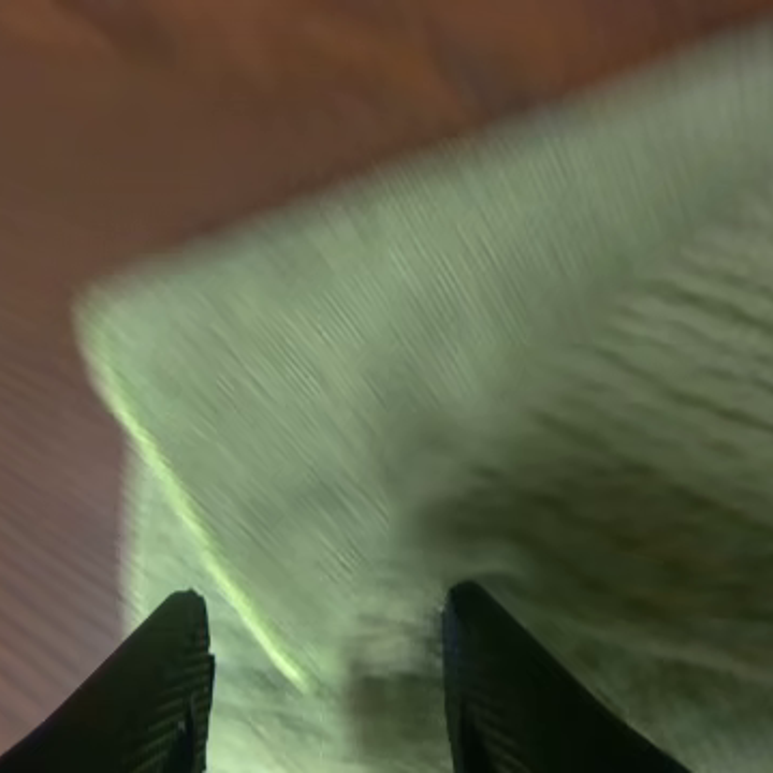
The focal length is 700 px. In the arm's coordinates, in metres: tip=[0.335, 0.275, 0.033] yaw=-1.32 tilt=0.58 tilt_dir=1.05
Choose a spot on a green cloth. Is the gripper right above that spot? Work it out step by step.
Green cloth: pixel (585, 368)
Spot straight below the gripper: (416, 552)
Gap right in the picture: about 0.031 m
Gap up in the picture: about 0.037 m
Picture right, in the arm's axes = (cos(yaw), sin(yaw)) = (cos(-1.32), sin(-1.32)) = (0.248, -0.969)
Picture up, in the arm's axes = (-sin(yaw), cos(yaw)) = (0.969, 0.248)
Move = gap right * picture right + gap up * picture up = 0.031 * (0.248, -0.969) + 0.037 * (0.969, 0.248) = (0.044, -0.021) m
New position = tip + move = (0.335, 0.275) + (0.044, -0.021) = (0.379, 0.254) m
Length of the move = sqrt(0.044^2 + (-0.021)^2) = 0.049 m
Lined up (within 0.02 m)? 0.049 >= 0.02, so no
